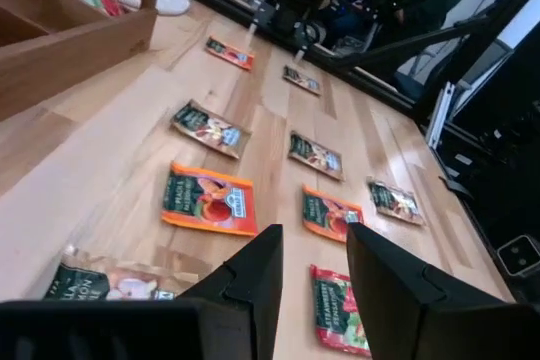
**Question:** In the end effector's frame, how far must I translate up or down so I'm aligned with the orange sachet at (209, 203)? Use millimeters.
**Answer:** The gripper should go 47mm down.

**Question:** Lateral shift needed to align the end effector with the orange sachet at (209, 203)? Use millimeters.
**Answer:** 73mm left.

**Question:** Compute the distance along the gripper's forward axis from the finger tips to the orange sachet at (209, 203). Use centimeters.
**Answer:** 14.0cm or so.

